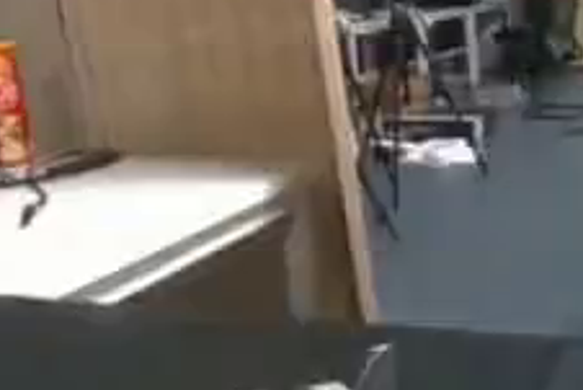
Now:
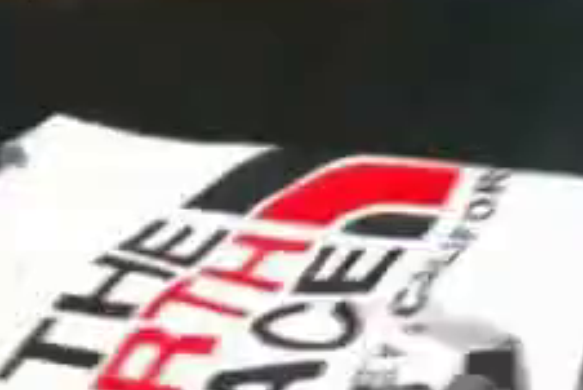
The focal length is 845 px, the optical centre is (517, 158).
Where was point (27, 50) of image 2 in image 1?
[65, 376]
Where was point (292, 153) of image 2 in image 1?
out of view
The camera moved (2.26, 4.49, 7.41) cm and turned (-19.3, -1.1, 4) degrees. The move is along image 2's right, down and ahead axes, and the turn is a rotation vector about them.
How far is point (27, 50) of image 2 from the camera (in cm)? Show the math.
Match in image 1: (65, 376)
Lens distortion: too large to triangulate
Depth by eye ≈ 61.0 cm
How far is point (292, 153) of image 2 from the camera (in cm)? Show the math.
Match in image 1: out of view, so can't triangulate
Depth by eye ≈ 40.0 cm
